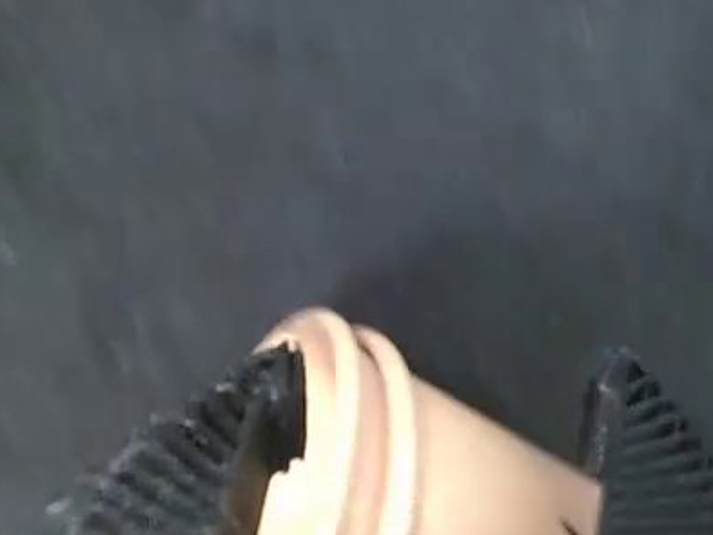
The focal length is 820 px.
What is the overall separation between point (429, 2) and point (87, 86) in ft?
0.197

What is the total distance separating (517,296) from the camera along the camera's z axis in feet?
0.494

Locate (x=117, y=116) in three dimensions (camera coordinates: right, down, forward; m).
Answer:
(-0.041, -0.026, 0.140)

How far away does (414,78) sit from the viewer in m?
0.143

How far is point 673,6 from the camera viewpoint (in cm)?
14.3

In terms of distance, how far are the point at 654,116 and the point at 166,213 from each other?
3.47 inches

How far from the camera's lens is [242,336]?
0.148m

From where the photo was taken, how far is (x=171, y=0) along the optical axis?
0.138 meters

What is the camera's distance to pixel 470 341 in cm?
15.1

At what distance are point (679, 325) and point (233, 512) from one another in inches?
3.68

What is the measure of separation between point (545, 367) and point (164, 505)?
81 millimetres

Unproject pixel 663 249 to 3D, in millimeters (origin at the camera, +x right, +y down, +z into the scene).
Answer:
(56, -3, 151)

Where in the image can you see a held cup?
(383, 515)

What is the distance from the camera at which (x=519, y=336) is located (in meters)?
0.152

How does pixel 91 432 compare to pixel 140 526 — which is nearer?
pixel 140 526

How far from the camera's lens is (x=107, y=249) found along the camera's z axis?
144mm
